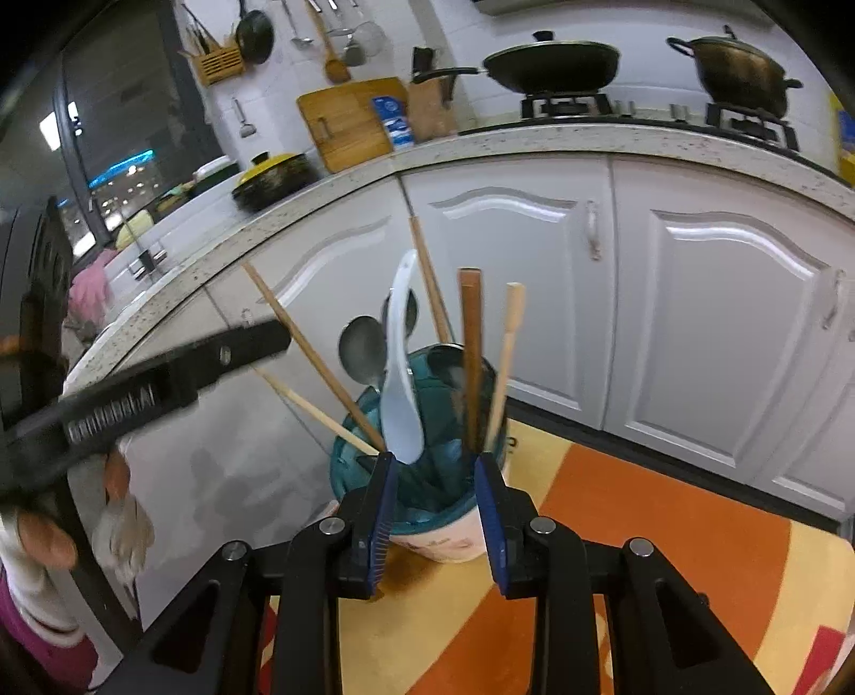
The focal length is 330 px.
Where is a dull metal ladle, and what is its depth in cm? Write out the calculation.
Location: (362, 349)
Endpoints: (360, 384), (363, 315)
Size in the image = sqrt((363 - 360)^2 + (384 - 315)^2) = 69 px
Real size ≈ 4.9 cm
Distance = focal length * real size / size in the image = 330 * 4.9 / 69 = 23.4 cm
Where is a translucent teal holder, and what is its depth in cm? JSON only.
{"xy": [348, 471], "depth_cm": 21.7}
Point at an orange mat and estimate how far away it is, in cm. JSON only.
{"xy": [642, 514], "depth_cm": 22.1}
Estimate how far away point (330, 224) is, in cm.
55.8
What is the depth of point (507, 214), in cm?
54.4
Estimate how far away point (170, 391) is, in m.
0.08
